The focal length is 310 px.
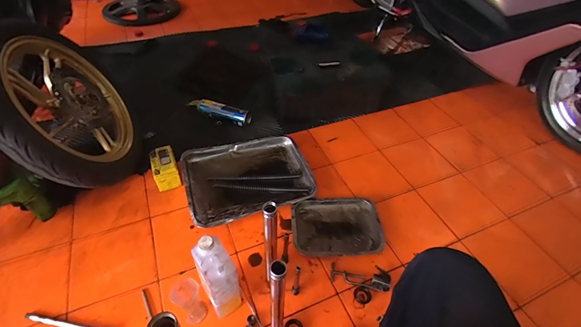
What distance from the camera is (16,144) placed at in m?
0.674

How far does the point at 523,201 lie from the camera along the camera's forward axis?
1135 mm

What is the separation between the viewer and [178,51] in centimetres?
162.6

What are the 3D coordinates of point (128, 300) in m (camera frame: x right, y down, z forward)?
(-0.384, 0.323, 0.730)

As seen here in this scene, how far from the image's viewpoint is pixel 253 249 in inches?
33.08

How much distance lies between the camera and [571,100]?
41.52 inches

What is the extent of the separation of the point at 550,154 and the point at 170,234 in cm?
135.0

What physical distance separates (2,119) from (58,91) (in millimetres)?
169

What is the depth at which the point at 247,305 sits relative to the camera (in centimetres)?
73.6

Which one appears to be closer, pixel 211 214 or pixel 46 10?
pixel 211 214

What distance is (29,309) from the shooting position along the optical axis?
704 millimetres

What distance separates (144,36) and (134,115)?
833mm

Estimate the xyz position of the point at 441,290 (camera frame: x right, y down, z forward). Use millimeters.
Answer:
(220, 184, 449)

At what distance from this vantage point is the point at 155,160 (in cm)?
94.1

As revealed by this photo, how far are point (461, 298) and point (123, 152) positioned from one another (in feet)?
2.947

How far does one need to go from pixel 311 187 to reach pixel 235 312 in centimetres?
41.4

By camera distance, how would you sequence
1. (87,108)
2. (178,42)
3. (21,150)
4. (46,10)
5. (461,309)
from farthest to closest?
(178,42)
(46,10)
(87,108)
(21,150)
(461,309)

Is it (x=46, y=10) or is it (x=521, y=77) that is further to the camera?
(x=521, y=77)

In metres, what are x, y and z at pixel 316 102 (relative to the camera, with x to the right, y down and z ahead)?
(0.102, -0.240, 1.211)

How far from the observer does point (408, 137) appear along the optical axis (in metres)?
1.274

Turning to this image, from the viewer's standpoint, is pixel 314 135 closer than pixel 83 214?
No

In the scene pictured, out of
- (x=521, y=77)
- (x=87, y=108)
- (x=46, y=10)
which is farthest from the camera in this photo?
(x=521, y=77)

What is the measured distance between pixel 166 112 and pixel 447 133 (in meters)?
1.107
